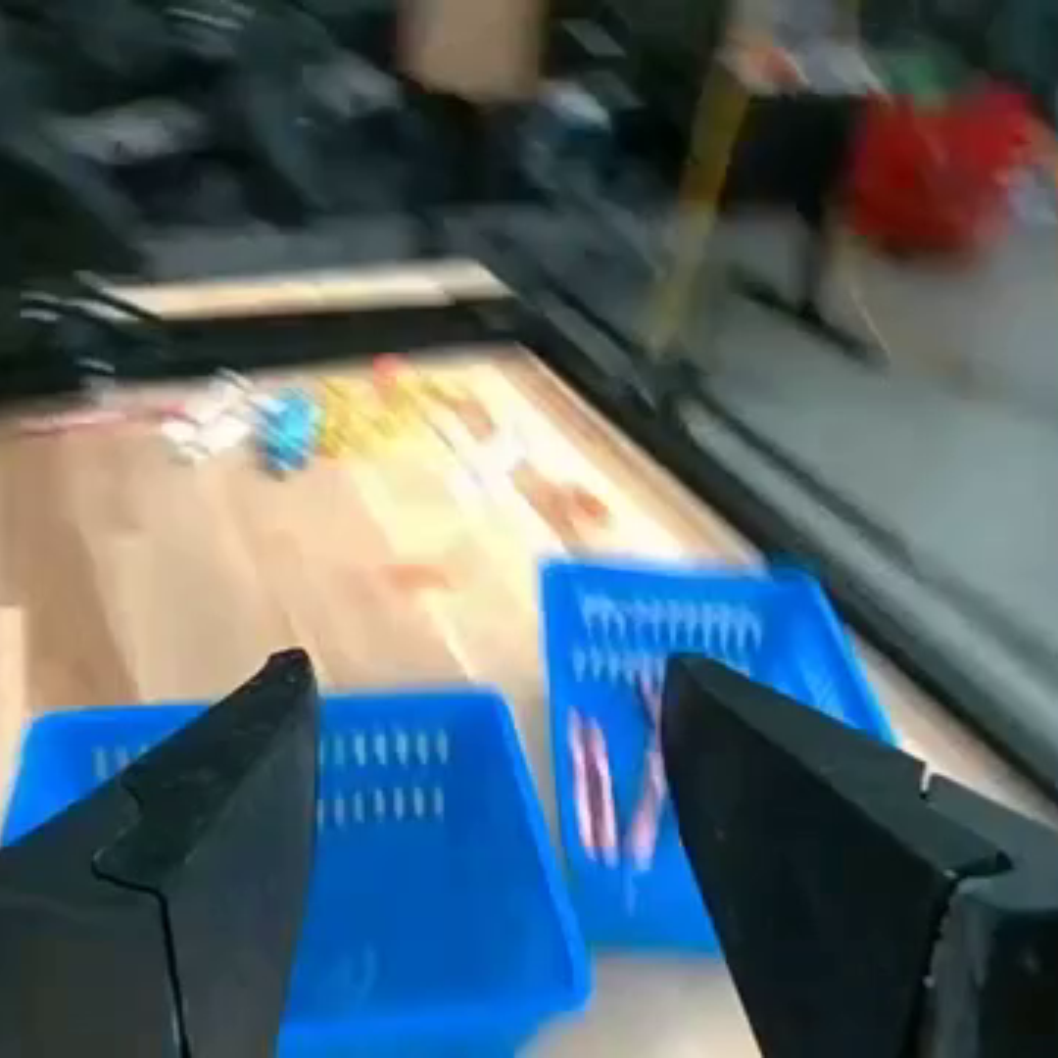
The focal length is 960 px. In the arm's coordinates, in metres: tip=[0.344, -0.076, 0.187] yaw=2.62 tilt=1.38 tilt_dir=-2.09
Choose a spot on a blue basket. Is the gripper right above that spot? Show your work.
Blue basket: pixel (439, 968)
Spot straight below the gripper: below the image
Error right in the image ≈ -0.002 m
Error up in the image ≈ 0.097 m
Image right, in the arm's axes = (cos(yaw), sin(yaw)) = (cos(2.62), sin(2.62)) = (-0.867, 0.498)
Image up, in the arm's axes = (-sin(yaw), cos(yaw)) = (-0.498, -0.867)
Move = error right × image right + error up × image up = -0.002 × (-0.867, 0.498) + 0.097 × (-0.498, -0.867) = (-0.047, -0.085) m
Target = tip + move = (0.344, -0.076) + (-0.047, -0.085) = (0.297, -0.161) m
Length of the move = √((-0.047)² + (-0.085)²) = 0.097 m
Lined up (within 0.02 m)? 0.097 ≥ 0.02, so no
